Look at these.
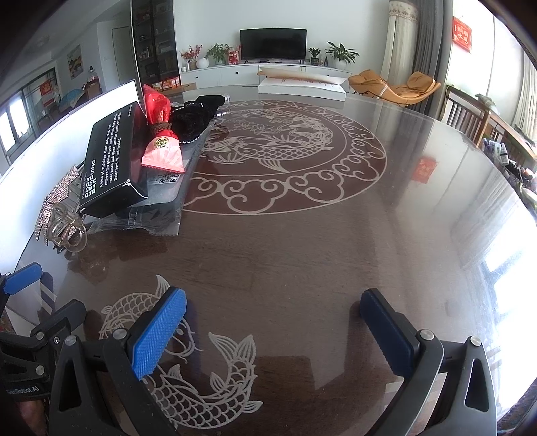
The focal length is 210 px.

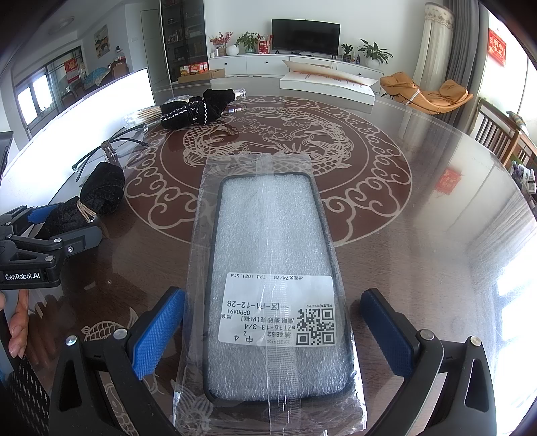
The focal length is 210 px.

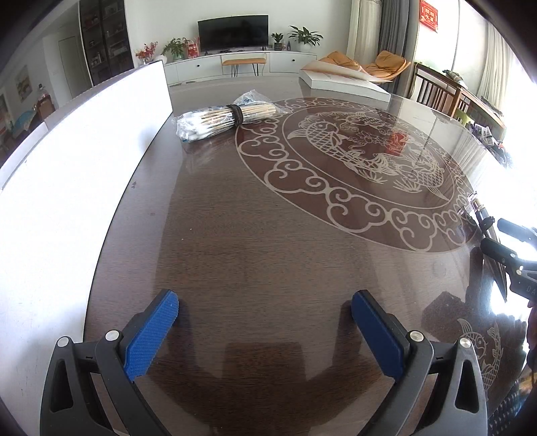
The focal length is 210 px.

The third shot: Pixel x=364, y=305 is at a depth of 9.3 cm.
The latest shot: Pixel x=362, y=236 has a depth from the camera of 14.1 cm.
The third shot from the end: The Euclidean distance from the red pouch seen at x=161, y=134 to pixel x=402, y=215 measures 23.2 cm.
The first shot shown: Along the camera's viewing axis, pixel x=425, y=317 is 10.2 cm out.
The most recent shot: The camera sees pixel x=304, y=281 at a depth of 12.3 cm.
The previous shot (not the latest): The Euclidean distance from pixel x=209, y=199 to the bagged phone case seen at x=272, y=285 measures 9.4 cm.
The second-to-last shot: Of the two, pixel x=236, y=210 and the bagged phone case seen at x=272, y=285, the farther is pixel x=236, y=210.
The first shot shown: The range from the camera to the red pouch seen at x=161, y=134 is 15.7 cm.
